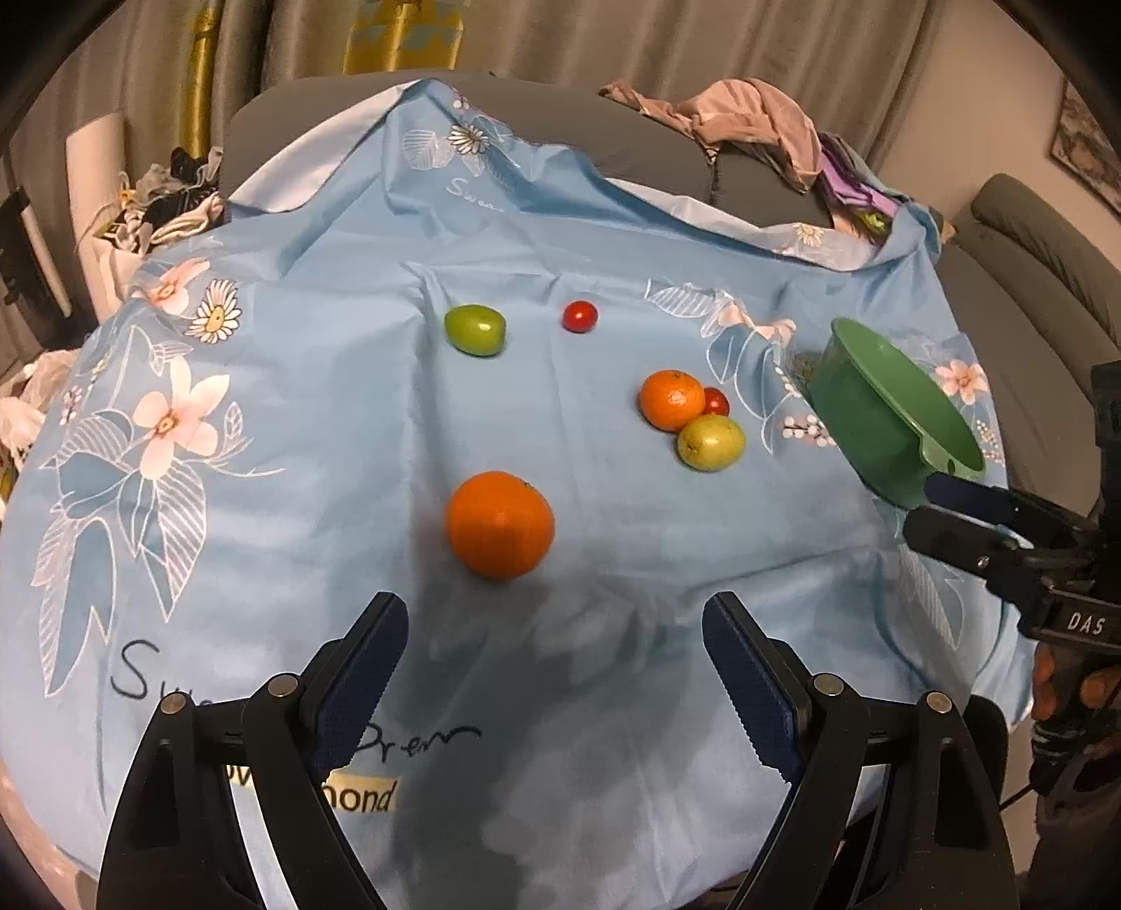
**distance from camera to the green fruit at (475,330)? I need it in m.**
About 0.263 m from the camera.

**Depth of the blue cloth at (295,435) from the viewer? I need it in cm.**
Looks like 20.4 cm.

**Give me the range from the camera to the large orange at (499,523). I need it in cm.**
The camera is 16.2 cm from the large orange at (499,523).

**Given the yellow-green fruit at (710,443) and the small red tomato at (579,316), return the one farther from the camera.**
The small red tomato, it's more distant.

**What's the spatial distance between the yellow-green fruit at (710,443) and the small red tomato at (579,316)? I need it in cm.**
My estimate is 14.7 cm.

